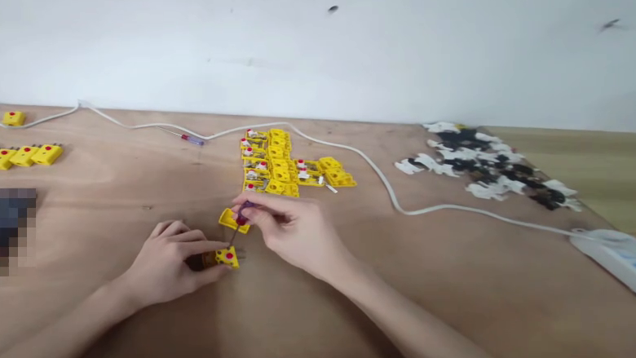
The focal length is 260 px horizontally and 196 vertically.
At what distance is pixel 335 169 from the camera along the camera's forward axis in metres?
0.57

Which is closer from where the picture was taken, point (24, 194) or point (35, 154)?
point (24, 194)

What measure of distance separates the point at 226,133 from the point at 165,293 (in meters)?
0.40

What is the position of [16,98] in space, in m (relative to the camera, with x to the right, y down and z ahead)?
(-0.657, -0.233, 0.355)

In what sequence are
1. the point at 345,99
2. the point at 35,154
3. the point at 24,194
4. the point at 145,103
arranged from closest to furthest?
1. the point at 24,194
2. the point at 35,154
3. the point at 145,103
4. the point at 345,99

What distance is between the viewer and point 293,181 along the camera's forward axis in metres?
0.52

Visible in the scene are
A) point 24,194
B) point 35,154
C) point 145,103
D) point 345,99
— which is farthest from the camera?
point 345,99

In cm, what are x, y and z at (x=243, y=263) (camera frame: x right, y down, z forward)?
(-10.2, 16.0, 39.0)

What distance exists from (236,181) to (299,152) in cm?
17.3

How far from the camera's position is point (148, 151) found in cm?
43.8

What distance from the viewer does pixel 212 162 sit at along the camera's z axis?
47.4 cm

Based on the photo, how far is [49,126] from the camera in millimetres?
379

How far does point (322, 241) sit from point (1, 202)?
45.9 cm

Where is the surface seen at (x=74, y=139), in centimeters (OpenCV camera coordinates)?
(-47.5, -9.5, 38.7)

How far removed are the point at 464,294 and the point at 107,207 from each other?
0.54 m

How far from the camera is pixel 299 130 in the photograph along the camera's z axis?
2.061 ft

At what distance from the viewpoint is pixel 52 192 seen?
12.47 inches

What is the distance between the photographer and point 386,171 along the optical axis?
2.067ft

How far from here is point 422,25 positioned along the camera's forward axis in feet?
1.66

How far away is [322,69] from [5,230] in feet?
2.26

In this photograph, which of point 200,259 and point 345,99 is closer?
point 200,259

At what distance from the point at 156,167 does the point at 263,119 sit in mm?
301

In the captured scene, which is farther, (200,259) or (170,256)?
(200,259)
